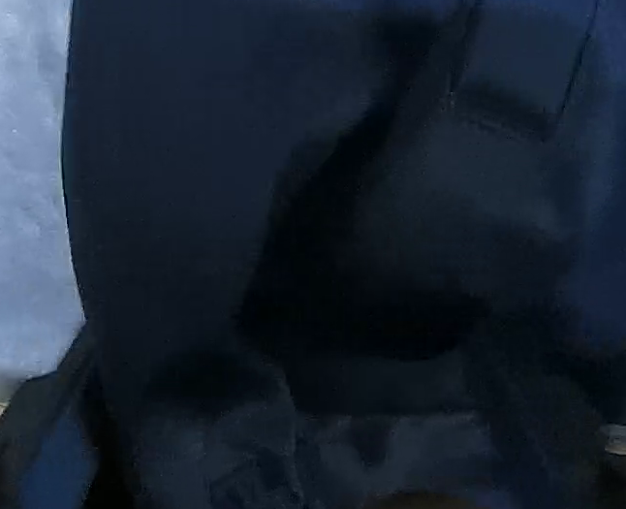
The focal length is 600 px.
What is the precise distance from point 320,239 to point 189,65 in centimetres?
3.4

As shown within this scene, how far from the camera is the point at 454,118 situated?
0.298 ft

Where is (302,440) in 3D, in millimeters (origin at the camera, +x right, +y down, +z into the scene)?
(-2, 32, 100)

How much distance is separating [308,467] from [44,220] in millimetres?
61

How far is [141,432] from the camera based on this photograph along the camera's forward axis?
0.091 meters

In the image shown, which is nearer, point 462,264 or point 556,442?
point 556,442

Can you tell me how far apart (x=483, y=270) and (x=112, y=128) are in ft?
0.214

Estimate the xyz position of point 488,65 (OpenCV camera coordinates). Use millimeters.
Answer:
(29, -30, 89)

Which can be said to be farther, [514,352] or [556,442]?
[514,352]

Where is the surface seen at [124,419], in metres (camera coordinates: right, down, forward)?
(-0.030, 0.028, 0.092)

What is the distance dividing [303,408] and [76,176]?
0.054m

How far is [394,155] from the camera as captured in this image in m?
0.092

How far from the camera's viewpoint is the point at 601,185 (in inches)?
3.99

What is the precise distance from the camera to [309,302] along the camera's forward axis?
97 mm

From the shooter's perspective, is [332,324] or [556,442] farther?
[332,324]

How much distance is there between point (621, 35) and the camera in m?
0.093

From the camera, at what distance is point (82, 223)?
0.284ft

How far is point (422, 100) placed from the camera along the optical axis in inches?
3.56

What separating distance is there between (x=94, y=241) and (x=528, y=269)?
74mm

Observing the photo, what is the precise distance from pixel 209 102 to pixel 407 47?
0.032m

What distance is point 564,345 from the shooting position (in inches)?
4.24
